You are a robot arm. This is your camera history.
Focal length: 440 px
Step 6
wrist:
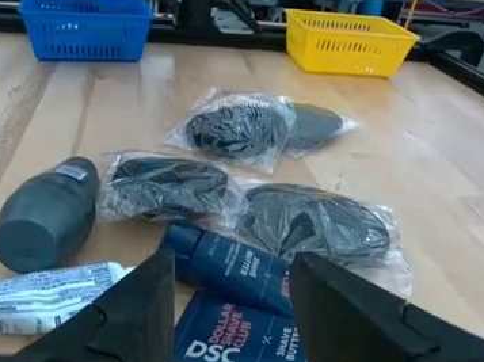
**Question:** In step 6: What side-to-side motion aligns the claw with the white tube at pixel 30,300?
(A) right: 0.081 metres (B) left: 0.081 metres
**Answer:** B

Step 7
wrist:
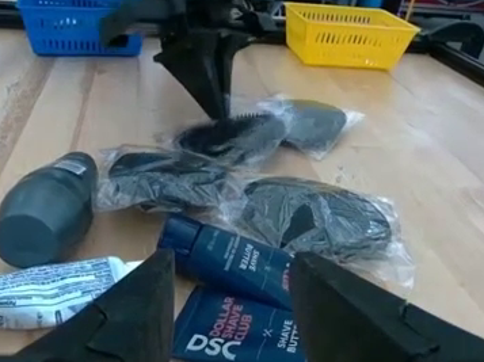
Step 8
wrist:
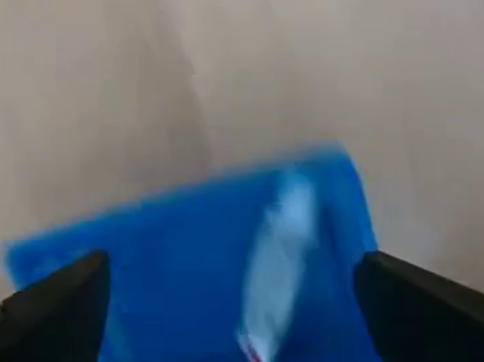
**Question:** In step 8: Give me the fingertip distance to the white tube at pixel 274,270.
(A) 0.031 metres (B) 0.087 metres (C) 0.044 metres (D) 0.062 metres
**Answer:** B

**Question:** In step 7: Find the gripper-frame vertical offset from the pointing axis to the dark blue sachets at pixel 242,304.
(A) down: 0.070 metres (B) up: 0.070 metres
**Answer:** A

